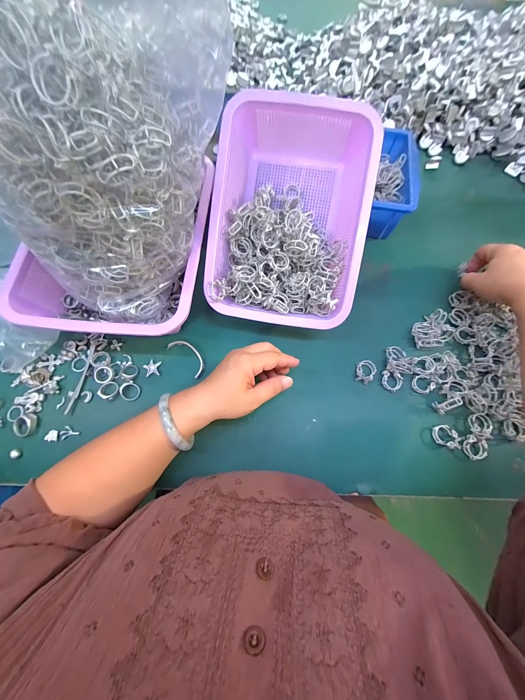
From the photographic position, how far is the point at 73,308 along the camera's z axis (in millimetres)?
358

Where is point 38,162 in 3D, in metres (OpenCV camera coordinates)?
(-0.154, -0.129, 0.177)

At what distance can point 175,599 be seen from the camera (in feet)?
0.53

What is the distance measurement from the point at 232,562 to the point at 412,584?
125 millimetres

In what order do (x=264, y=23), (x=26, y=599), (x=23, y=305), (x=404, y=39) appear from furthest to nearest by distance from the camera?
(x=264, y=23)
(x=404, y=39)
(x=23, y=305)
(x=26, y=599)

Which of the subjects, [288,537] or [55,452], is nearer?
[288,537]

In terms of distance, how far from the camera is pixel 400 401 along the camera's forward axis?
1.166 ft

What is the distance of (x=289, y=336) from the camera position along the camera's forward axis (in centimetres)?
38.6

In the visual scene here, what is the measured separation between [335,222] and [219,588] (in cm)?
41.9

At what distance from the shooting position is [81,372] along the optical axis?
35.2cm

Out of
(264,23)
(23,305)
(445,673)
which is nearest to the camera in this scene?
(445,673)

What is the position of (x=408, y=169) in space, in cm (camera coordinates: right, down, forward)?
(23.3, -28.7, 40.9)

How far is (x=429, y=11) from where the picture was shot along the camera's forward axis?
557mm

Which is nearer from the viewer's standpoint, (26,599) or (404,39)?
(26,599)

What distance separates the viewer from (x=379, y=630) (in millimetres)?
156

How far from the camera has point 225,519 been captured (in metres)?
0.21

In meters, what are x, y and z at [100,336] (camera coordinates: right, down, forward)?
(-0.232, -0.019, 0.368)

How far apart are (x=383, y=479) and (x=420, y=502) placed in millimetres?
813

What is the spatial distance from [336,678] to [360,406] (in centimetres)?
25.2

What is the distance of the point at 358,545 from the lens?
0.644 feet

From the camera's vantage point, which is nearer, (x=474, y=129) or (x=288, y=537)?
(x=288, y=537)

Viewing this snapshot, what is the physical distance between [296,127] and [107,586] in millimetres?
503

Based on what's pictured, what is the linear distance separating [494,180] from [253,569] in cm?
73.6
